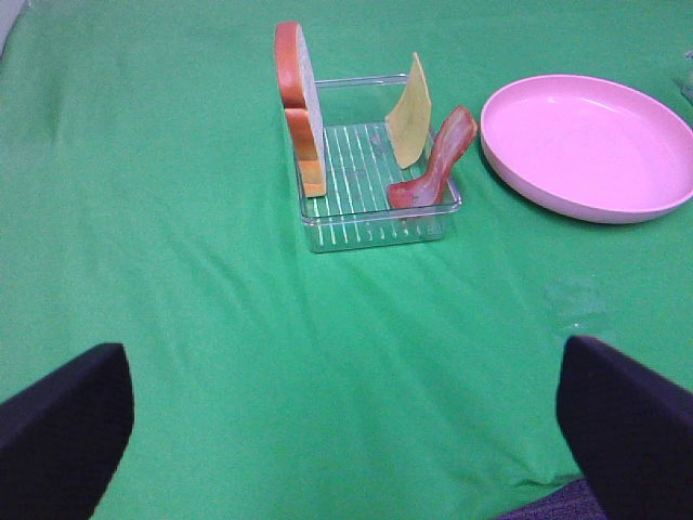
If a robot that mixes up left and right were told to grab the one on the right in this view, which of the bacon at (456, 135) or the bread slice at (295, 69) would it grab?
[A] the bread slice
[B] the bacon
[A] the bread slice

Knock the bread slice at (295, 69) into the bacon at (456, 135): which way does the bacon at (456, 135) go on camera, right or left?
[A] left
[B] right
[B] right

